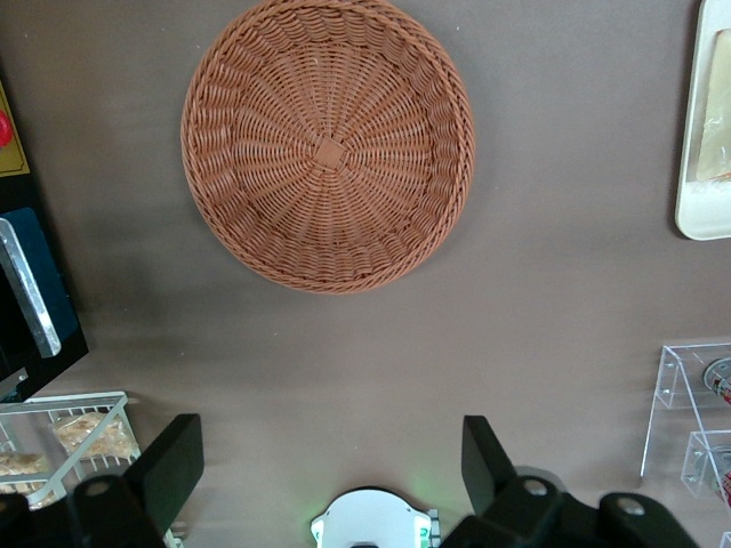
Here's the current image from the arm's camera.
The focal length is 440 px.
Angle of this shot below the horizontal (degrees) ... 68 deg
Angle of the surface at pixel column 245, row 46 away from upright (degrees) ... 31 deg
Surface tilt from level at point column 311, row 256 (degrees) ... 55 deg
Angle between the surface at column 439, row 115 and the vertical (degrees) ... 26 deg
